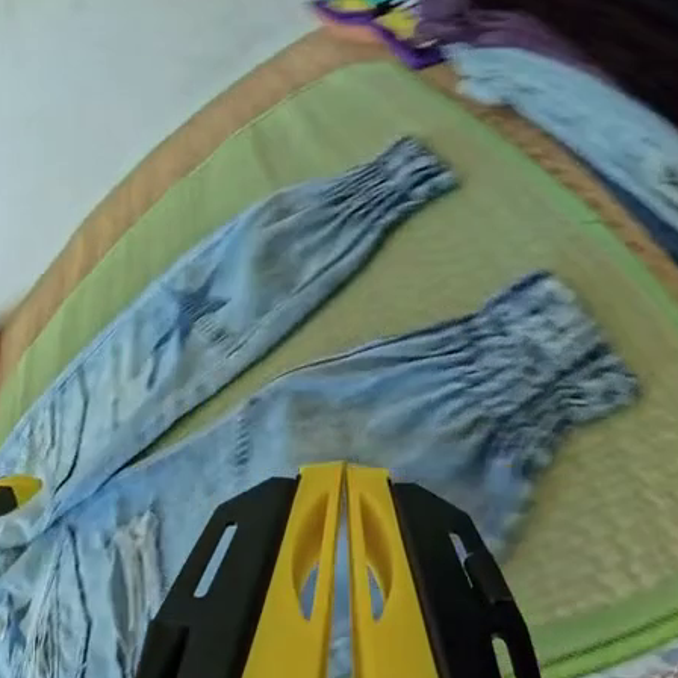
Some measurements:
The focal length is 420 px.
Tell me the distance from the viewpoint to pixel (253, 530).

8.2 cm

Find the distance between pixel (253, 530) and pixel (238, 320).

28.2 cm

Is pixel (562, 253) in front of pixel (29, 519), as seen from the camera?

yes

What's the z-distance of pixel (559, 354) from the camera?

20.6 cm

